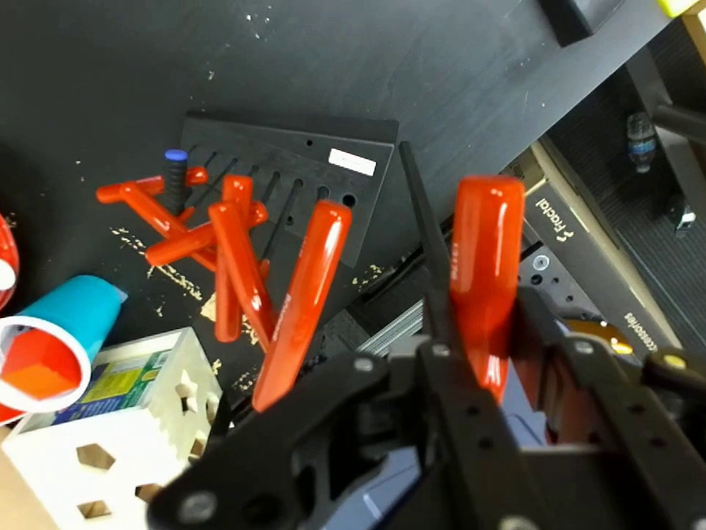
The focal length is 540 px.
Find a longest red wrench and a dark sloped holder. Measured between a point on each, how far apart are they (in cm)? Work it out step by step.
Longest red wrench: pixel (487, 227), depth ≈ 16.0 cm
Dark sloped holder: pixel (365, 136), depth ≈ 52.3 cm
Gap in the image plane ≈ 12.3 cm
Depth gap = 52.3 - 16.0 = 36.3 cm
Straight-line distance = √(gap in the image plane² + depth gap²) = √(12.3² + 36.3²) = 38.3 cm
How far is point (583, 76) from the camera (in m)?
0.51
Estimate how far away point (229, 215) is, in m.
0.28
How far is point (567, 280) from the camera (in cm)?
50.7
